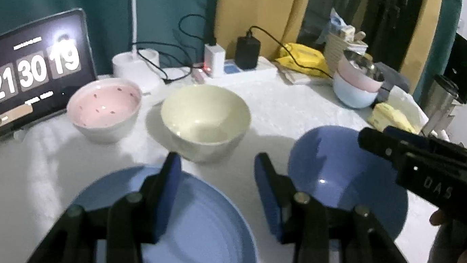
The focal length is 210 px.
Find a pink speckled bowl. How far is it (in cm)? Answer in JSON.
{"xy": [105, 108], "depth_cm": 32.3}
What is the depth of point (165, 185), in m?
0.088
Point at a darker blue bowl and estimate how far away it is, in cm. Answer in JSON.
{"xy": [329, 169], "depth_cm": 24.7}
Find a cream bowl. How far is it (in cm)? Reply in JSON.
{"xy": [205, 118], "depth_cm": 33.7}
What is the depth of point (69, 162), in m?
0.238
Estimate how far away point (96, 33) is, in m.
0.359
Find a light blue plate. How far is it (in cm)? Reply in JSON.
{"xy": [190, 244], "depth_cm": 17.9}
